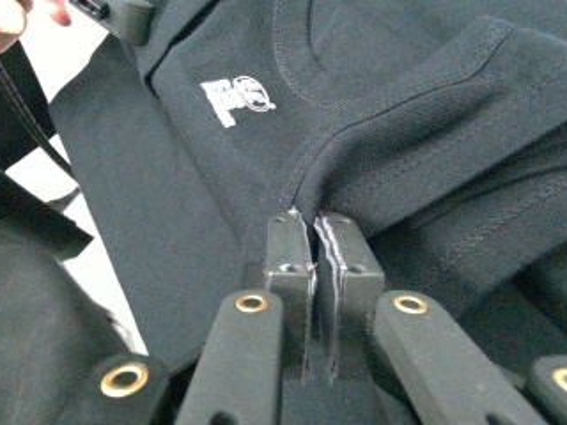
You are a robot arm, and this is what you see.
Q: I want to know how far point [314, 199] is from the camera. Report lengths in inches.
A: 4.1 in
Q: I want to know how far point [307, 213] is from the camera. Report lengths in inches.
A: 4.0 in
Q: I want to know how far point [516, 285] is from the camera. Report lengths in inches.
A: 3.9 in
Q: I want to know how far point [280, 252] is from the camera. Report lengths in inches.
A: 3.3 in
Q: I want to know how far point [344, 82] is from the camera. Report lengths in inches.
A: 6.1 in
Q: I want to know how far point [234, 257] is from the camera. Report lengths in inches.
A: 6.4 in
